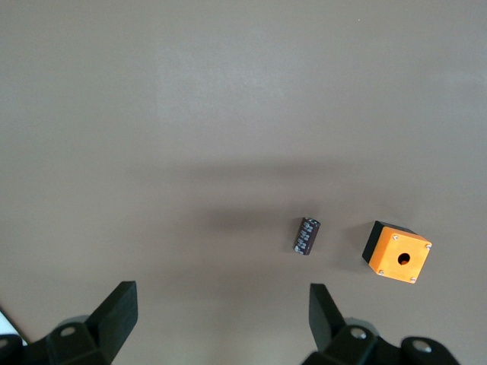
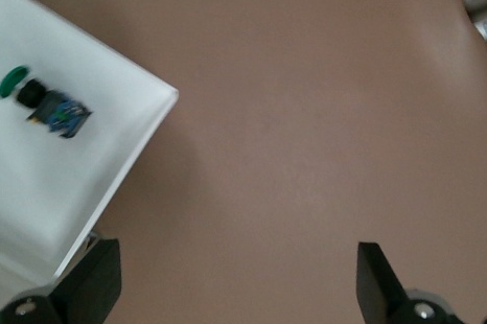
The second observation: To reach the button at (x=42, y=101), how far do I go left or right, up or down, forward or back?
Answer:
Left: 20.2 centimetres, up: 3.7 centimetres and forward: 22.4 centimetres.
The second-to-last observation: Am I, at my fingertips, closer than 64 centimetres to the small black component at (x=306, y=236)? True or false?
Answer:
True.
